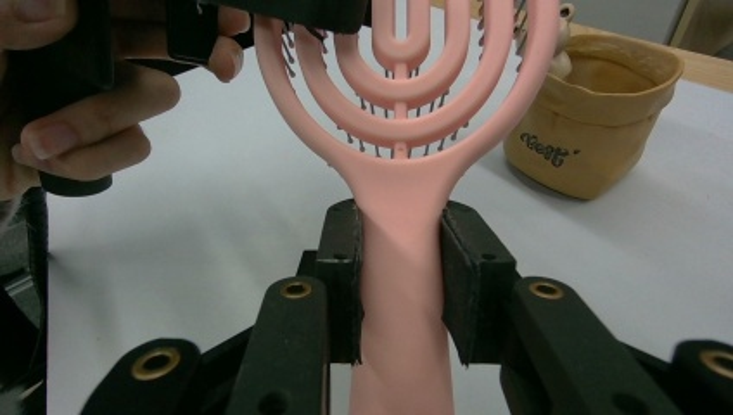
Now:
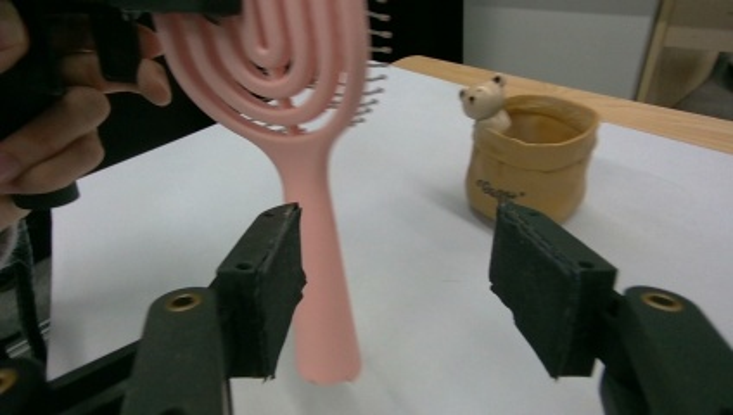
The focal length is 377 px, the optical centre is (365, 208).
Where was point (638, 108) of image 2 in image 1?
[696, 59]
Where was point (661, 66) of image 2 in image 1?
[701, 17]
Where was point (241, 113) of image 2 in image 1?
moved
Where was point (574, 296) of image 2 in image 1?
on the gripper
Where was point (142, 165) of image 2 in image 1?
hidden
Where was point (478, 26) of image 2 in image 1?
out of view
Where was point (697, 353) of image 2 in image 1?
on the gripper
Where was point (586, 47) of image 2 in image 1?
out of view
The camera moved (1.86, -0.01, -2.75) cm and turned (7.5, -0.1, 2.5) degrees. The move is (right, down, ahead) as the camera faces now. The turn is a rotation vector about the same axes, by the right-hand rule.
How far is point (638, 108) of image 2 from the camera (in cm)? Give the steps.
Match in image 1: (696, 59)
Lens distortion: small
Corrected for the turn = (696, 59) rotated by (-7.5, 0.1, -2.5) degrees = (677, 100)
Parallax in x = 677 − 638 = 39 px
Pixels from centre = 677 − 365 = 312 px
Depth = (focal length × move right − pixels from centre × move ahead) / parallax = (377 × 1.86 − 312 × (-2.75)) / 39 = (701.22 − (-858)) / 39 = 1559.22 / 39 = 40.0 cm
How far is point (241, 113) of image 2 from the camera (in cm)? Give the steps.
Match in image 1: it moved, so can't triangulate
Depth ≈ 13.3 cm
